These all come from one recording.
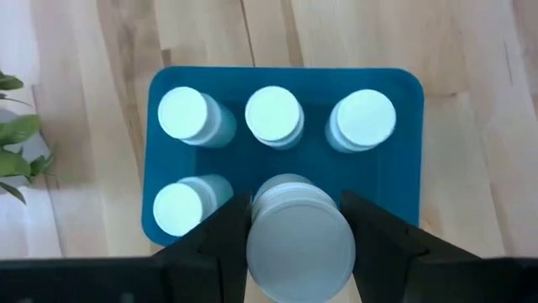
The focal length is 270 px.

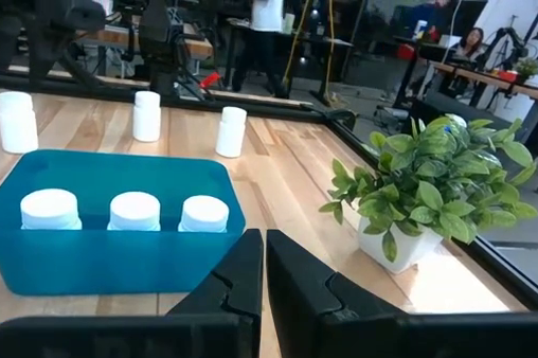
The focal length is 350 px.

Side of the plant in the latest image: right.
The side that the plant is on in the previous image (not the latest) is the left.
